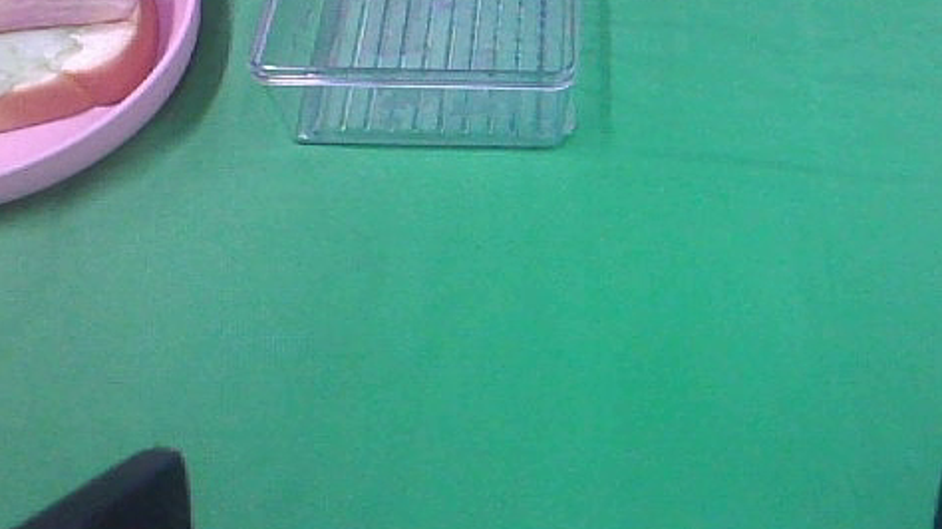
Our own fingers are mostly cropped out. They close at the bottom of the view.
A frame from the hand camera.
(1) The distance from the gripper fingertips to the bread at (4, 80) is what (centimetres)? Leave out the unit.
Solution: 39.3
